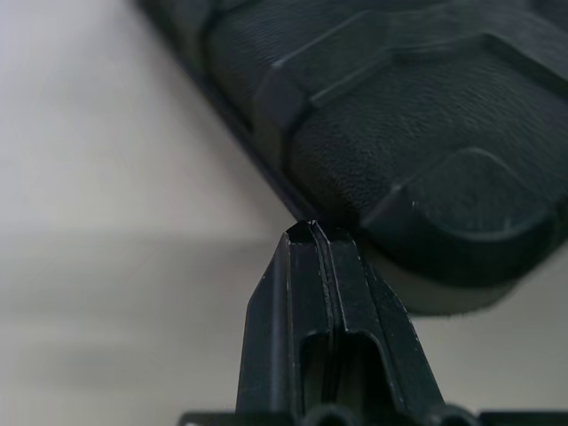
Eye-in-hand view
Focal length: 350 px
Q: distance between pixel (232, 215) and the closed black tool case at pixel (399, 133)? Measure in cm. Digits only.
Answer:
6.6
I'd like to know the distance between pixel (344, 389) and pixel (476, 80). Measure in cm. Digits only.
Answer:
7.9
I'm trying to figure out if pixel (232, 215) or the closed black tool case at pixel (399, 133) is closer to the camera. Which?
Answer:
closed black tool case at pixel (399, 133)
Between pixel (476, 80) and pixel (344, 389), which is at greater depth?
Answer:
pixel (476, 80)
What's the distance from my viewpoint to pixel (382, 177)? Measure in cm. Digits only.
Answer:
7.7
